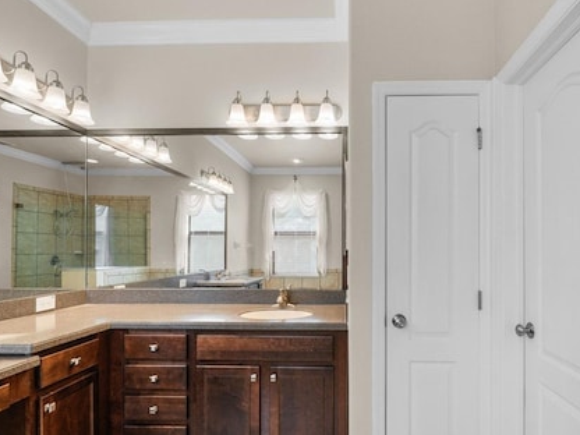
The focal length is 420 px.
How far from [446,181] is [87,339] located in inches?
75.1

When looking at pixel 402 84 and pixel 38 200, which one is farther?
pixel 38 200

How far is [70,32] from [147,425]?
8.18 feet

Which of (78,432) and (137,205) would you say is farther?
(137,205)

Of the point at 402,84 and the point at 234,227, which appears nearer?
the point at 402,84

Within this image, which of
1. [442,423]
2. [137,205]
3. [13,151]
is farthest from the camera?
[137,205]

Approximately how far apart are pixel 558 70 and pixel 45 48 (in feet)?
9.38

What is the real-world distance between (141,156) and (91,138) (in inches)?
13.6

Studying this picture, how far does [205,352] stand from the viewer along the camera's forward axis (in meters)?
2.24

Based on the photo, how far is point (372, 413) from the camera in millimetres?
1940

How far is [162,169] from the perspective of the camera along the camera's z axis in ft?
9.95

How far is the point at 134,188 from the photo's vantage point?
305 centimetres

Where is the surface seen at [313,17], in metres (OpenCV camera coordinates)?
(0.16, -1.29, 2.84)

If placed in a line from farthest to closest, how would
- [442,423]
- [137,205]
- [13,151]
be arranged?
[137,205] > [13,151] > [442,423]

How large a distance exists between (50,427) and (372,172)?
181 centimetres

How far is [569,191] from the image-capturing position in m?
1.42

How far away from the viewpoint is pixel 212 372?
222 centimetres

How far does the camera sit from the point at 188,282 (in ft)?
9.78

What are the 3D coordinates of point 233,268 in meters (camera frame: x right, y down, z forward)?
(-0.37, 0.36, 2.94)

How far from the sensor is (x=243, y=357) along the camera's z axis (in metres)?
2.21

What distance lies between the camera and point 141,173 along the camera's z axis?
305cm

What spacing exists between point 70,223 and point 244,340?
147 cm

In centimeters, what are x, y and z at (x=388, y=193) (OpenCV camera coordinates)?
(47, -11, 200)
